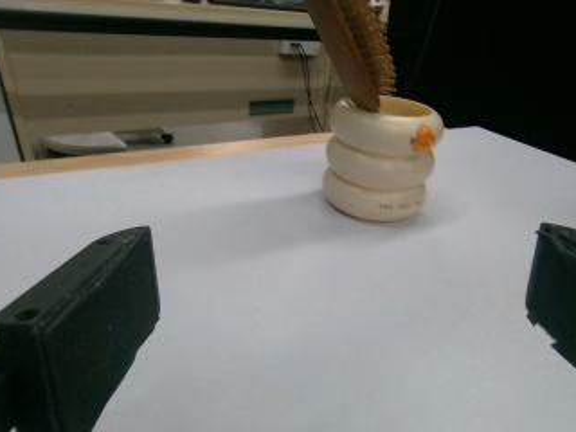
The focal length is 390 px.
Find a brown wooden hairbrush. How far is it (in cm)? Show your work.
Location: (346, 22)
Edges: (331, 60), (383, 36)
Span in pixels = sqrt((383 - 331)^2 + (60 - 36)^2) = 57 px
True span ≈ 4.3 cm
Depth = focal length * true span / span in pixels = 390 * 4.3 / 57 = 29.4 cm
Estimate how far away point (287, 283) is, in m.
0.279
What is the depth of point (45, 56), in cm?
117.7
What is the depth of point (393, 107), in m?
0.384
